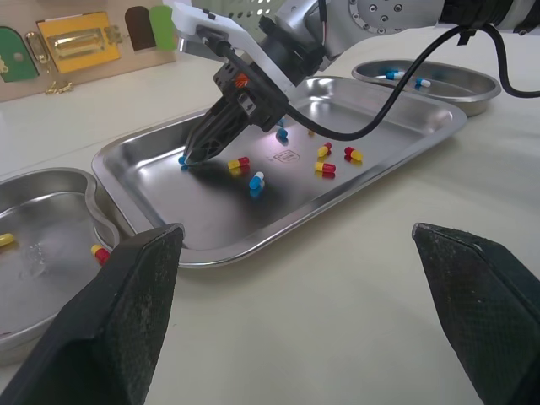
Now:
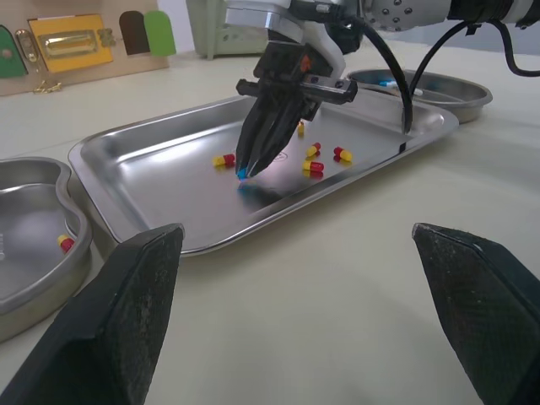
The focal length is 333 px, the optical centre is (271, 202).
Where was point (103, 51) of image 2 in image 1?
[110, 48]
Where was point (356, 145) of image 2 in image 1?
[366, 144]
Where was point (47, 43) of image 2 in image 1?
[56, 44]
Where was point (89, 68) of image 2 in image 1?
[98, 66]
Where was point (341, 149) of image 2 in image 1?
[351, 149]
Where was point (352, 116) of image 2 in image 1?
[361, 112]
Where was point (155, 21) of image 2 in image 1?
[160, 15]
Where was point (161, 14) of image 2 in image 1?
[166, 8]
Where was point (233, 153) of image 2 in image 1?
[247, 155]
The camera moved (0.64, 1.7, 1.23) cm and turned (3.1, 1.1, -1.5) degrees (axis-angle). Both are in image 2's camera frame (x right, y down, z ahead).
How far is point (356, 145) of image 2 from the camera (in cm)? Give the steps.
Match in image 1: (366, 144)
Lens distortion: small
Without the rotation = (366, 144) rotated by (-3.1, -1.1, 1.5) degrees = (360, 165)
Parallax in y = 165 − 145 = 20 px
Pixels from centre = 165 − 202 = -37 px
Depth = (focal length × move down − pixels from centre × move ahead) ÷ parallax = (333 × 1.7 − (-37) × 1.23) ÷ 20 = (566.1 − (-45.51)) ÷ 20 = 611.61 ÷ 20 = 30.6 cm
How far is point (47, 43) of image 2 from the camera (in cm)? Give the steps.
Match in image 1: (56, 44)
Lens distortion: small
Without the rotation = (56, 44) rotated by (-3.1, -1.1, 1.5) degrees = (56, 58)
Parallax in y = 58 − 43 = 15 px
Pixels from centre = 58 − 202 = -144 px
Depth = (focal length × move down − pixels from centre × move ahead) ÷ parallax = (333 × 1.7 − (-144) × 1.23) ÷ 15 = (566.1 − (-177.12)) ÷ 15 = 743.22 ÷ 15 = 49.5 cm
